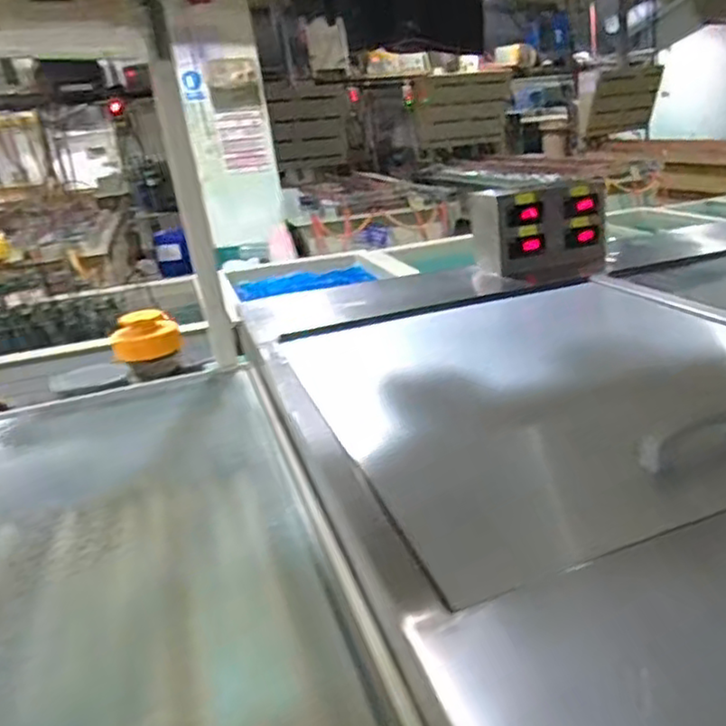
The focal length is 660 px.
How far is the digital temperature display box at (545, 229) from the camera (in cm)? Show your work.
Edge pixels: (471, 229), (605, 229)
Actual size ≈ 32.2 cm
Apparent size = 605 - 471 = 134 px
Depth = focal length × actual size / apparent size = 660 × 32.2 / 134 = 158.6 cm
